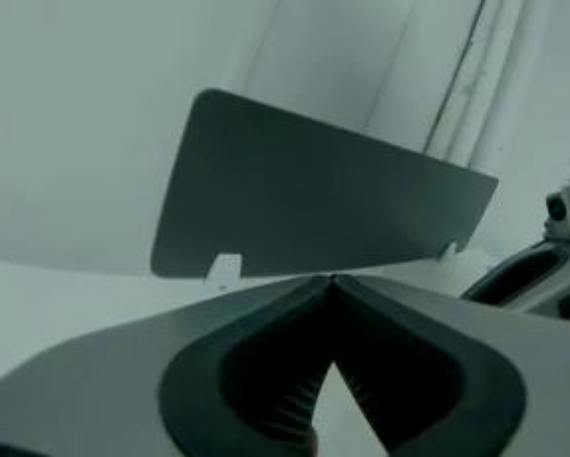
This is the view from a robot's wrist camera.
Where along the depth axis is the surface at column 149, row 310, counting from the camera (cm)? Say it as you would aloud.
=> thirty-four centimetres
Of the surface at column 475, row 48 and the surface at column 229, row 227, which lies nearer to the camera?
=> the surface at column 229, row 227
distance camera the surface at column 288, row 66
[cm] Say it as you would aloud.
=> forty centimetres
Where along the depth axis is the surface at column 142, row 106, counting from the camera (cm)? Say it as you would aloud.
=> thirty-four centimetres
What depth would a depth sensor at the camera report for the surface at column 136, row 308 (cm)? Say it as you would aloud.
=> thirty-three centimetres
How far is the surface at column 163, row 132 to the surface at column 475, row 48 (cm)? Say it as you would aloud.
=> seventy-two centimetres
